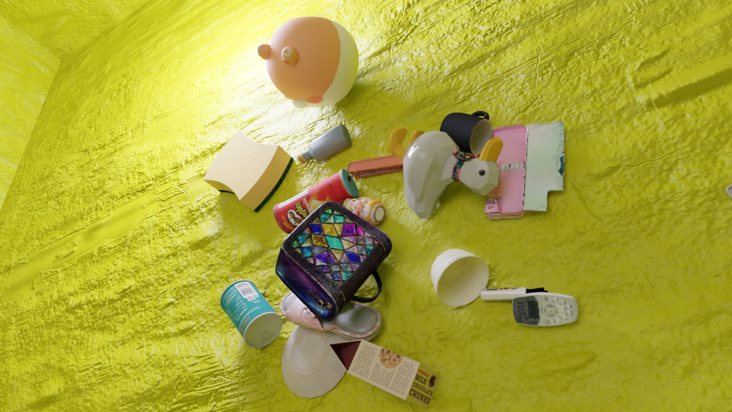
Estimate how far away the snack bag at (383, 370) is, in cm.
103.3
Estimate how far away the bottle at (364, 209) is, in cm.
128.2
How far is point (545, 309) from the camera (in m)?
0.937
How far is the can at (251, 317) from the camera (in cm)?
127.7
